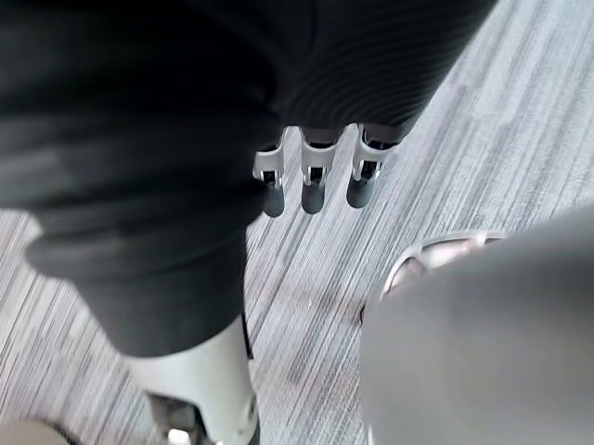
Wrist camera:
Is the surface at column 423, row 101 at less than 2.4 inches from the camera? True or false? false
Is the surface at column 64, row 423 at less than 50 inches from the camera? True or false? true
Is the surface at column 165, row 421 at less than 6 inches from the camera? True or false? true
Is the surface at column 71, row 326 at less than 10 inches from the camera? True or false? false
Is the surface at column 283, row 417 at less than 9 inches from the camera? True or false? false
Is the surface at column 522, row 177 at less than 9.5 inches from the camera? True or false? false
